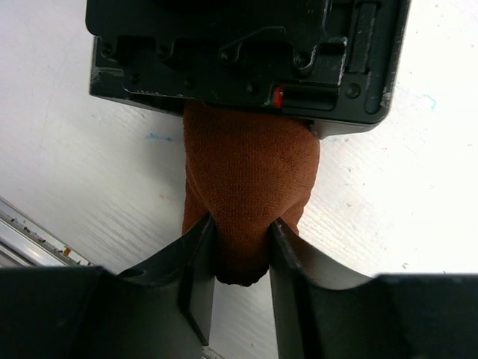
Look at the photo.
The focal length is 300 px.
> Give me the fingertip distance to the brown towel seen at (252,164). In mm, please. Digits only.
41
